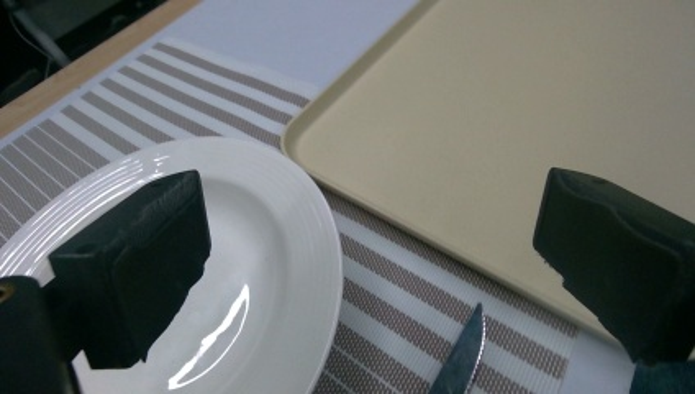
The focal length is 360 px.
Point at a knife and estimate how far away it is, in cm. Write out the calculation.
Position in the image: (454, 378)
Endpoints: (454, 348), (477, 360)
Apparent size = √((477 − 454)² + (360 − 348)²) = 26 px
True size ≈ 1.2 cm
Distance = focal length × true size / apparent size = 360 × 1.2 / 26 = 16.6 cm
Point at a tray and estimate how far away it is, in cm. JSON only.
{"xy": [500, 91], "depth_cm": 28.0}
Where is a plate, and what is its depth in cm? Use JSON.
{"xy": [245, 342], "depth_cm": 18.9}
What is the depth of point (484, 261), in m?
0.201
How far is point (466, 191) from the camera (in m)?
0.230
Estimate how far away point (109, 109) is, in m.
0.336
